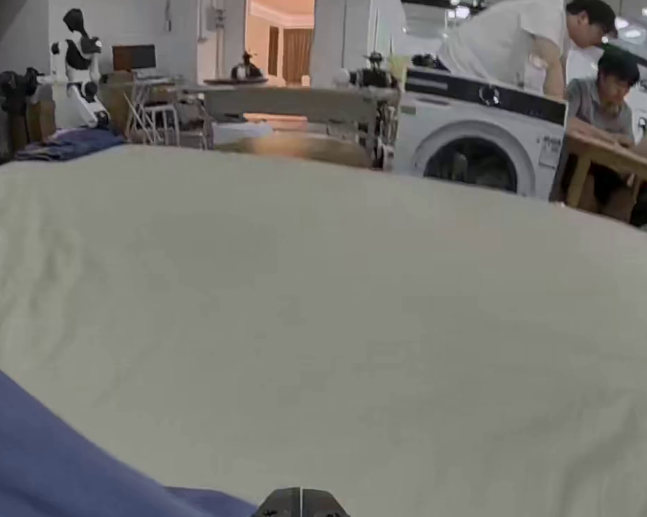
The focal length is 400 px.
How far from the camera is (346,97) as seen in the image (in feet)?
4.624

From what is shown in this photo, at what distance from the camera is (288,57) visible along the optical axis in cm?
596.1

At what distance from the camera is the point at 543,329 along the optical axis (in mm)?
355

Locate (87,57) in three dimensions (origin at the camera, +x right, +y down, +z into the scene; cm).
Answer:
(-209.5, -194.4, 297.6)

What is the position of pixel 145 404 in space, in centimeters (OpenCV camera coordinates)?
(-11.5, 9.2, 22.7)

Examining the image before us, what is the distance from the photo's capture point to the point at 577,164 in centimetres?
125.8

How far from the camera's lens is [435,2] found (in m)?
6.776

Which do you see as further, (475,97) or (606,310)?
(475,97)

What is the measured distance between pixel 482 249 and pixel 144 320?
1.420 ft

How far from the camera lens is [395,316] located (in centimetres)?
35.0

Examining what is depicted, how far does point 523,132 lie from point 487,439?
1.265 m

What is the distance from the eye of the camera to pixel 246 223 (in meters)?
0.522

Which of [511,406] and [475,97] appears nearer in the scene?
[511,406]

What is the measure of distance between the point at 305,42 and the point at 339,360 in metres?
6.548

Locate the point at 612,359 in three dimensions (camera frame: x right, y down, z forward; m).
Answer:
(0.285, 0.087, 0.316)

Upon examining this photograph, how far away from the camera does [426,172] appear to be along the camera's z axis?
1.382 m

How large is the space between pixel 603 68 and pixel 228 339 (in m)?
2.280

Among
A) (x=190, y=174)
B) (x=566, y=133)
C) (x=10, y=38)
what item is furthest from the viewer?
(x=10, y=38)

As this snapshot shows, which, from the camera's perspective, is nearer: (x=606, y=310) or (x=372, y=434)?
(x=372, y=434)

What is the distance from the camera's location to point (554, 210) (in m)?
0.813

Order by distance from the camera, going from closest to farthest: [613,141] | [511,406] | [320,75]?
[511,406]
[613,141]
[320,75]

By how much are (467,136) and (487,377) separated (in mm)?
1180

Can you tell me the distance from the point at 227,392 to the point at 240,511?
0.086m
